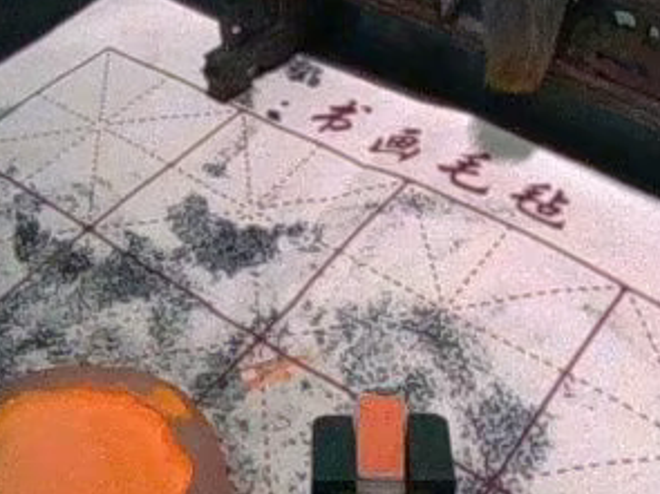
Seen from the camera, the point at x=376, y=331 lies at a depth of 33.0 cm.
From the look of it, the point at x=213, y=293 is 35.1 cm from the camera.
The point at x=278, y=314 appears at a camera distance of 34.1 cm.
